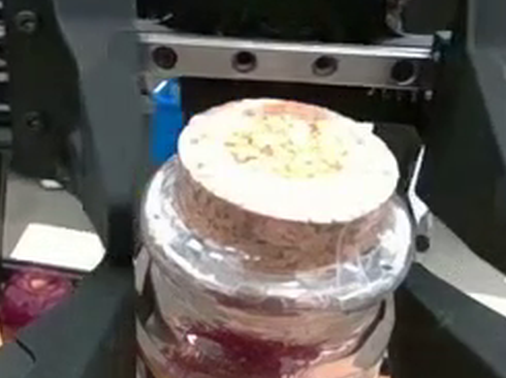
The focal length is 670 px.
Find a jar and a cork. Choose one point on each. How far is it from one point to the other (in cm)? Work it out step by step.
Jar: at (273, 263), depth ≈ 8.6 cm
Cork: at (288, 176), depth ≈ 9.1 cm
Difference in the image plane ≈ 1.1 cm
Depth difference = 9.1 − 8.6 = 0.5 cm
Straight-line distance = √(difference in the image plane² + depth difference²) = √(1.1² + 0.5²) = 1.2 cm
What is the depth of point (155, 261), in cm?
9.3
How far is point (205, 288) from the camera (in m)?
0.088
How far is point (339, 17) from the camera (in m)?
0.170
